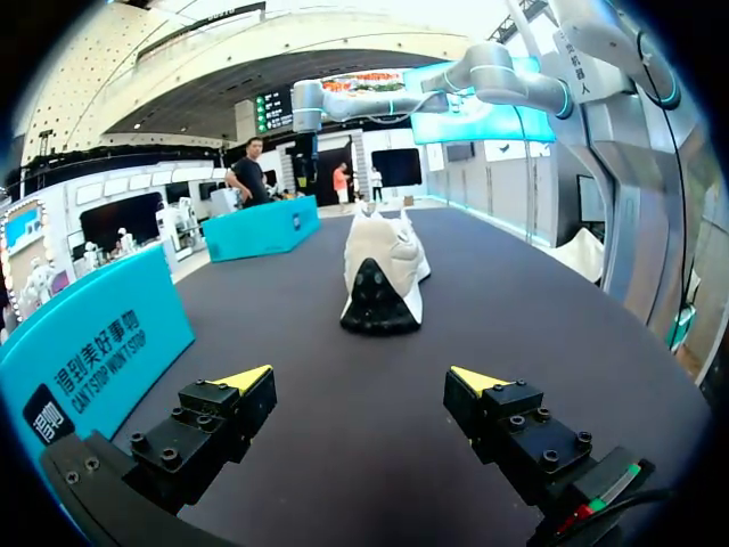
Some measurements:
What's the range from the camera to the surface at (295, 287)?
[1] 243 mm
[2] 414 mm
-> [2]
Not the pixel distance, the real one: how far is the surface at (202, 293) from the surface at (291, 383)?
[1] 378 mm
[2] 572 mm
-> [1]
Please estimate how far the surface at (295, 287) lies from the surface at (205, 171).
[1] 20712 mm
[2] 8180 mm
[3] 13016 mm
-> [2]
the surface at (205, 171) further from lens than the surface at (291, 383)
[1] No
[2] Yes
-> [2]
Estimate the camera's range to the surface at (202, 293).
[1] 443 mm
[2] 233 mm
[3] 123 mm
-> [1]
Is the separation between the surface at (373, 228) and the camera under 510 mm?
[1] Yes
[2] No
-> [1]
